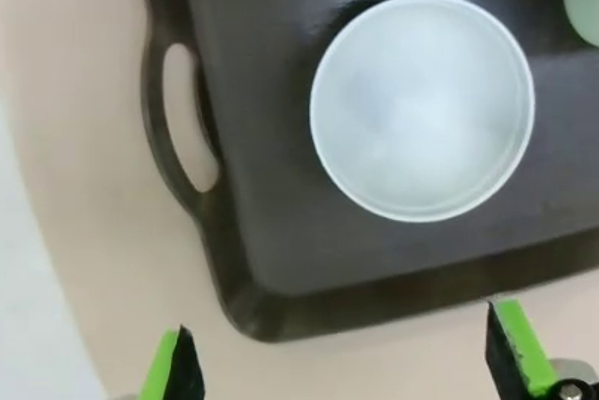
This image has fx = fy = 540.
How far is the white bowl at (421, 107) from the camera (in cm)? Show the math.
Physical size ≈ 12.8 cm
Edge pixels: (309, 108), (534, 108)
Size in pixels = 534 - 309 = 225 px
Distance = focal length × physical size / size in pixels = 540 × 12.8 / 225 = 30.7 cm
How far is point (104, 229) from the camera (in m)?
0.307
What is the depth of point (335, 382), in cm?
36.4
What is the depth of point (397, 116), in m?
0.302
